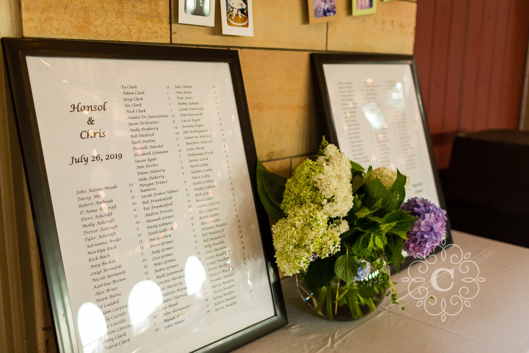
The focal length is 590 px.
1. Pick the farther one: the glass vase at x=344, y=296 or the second black picture frame at x=379, y=118.
(A) the second black picture frame (B) the glass vase
(A) the second black picture frame
2. How far is the second black picture frame at x=379, y=118 located from the black picture frame at x=329, y=121?
(A) 2034 millimeters (B) 426 millimeters (C) 931 millimeters (D) 195 millimeters
(D) 195 millimeters
3. Is the black picture frame at x=329, y=121 nearer the camera than the floral arrangement at x=346, y=229, or is it the reverse?
(A) the black picture frame (B) the floral arrangement
(B) the floral arrangement
4. Depth reading at the spot at pixel x=61, y=31?
(A) 1076 millimeters (B) 659 millimeters
(A) 1076 millimeters
